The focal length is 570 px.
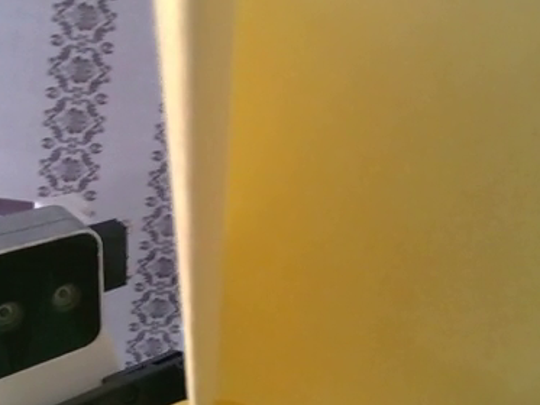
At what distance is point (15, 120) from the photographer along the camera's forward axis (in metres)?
0.63

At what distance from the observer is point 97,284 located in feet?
0.54

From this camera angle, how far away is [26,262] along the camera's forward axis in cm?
14.5

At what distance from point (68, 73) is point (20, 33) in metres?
0.07

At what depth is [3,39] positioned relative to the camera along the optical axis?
60.6cm

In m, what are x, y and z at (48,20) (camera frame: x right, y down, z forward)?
(-0.249, -0.204, 0.618)

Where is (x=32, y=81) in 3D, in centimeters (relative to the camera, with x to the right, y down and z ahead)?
(-27.3, -13.9, 63.0)

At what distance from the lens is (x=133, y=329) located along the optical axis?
0.76 m

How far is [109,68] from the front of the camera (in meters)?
0.66

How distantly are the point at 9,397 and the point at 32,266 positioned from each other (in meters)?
0.04

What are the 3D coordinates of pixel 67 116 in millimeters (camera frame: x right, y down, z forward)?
(-240, -102, 655)

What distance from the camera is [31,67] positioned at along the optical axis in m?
0.62

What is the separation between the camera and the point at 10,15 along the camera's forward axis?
602mm

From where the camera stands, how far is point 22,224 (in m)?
0.16
